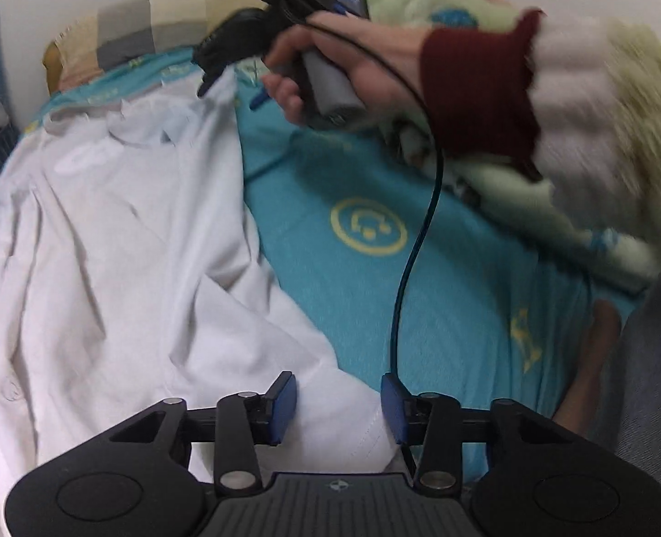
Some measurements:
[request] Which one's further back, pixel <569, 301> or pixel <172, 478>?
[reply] Pixel <569, 301>.
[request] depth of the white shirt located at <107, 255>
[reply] 0.214 metres.
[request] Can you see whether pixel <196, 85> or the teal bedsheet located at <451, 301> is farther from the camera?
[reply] Pixel <196, 85>.
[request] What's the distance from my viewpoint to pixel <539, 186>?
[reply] 0.278 metres.
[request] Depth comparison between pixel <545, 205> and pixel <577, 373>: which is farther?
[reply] Pixel <545, 205>.
